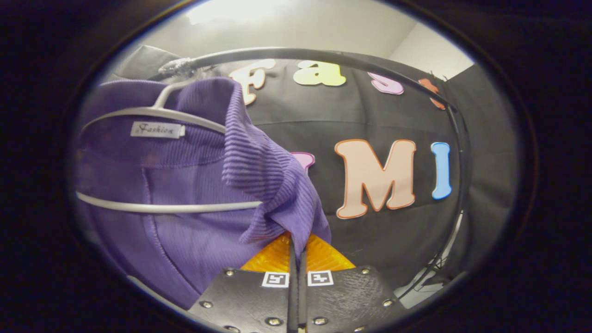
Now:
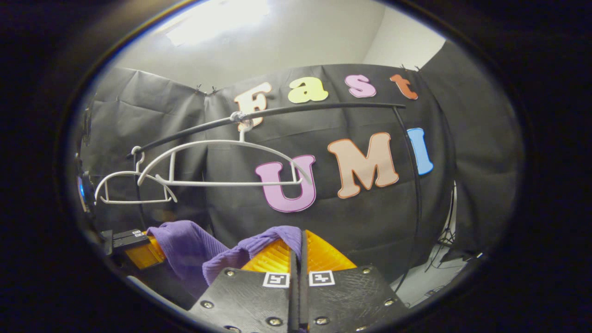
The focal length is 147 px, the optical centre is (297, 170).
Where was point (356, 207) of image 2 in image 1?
[356, 230]
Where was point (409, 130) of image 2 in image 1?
[434, 144]
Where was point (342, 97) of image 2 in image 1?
[362, 88]
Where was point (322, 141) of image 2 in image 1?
[328, 137]
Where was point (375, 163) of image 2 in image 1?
[393, 178]
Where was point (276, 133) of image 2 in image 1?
[268, 117]
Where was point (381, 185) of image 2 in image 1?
[393, 207]
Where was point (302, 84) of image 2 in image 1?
[314, 65]
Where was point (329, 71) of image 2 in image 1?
[350, 59]
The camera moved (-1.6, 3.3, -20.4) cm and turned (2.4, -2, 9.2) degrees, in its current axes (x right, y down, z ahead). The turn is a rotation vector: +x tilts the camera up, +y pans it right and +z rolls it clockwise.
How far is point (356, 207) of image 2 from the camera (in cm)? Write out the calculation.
In image 1: (356, 230)
Lens distortion: too large to triangulate
Depth by eye: about 64.9 cm
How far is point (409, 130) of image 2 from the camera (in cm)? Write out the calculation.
In image 1: (434, 144)
Lens distortion: too large to triangulate
Depth by eye: about 63.5 cm
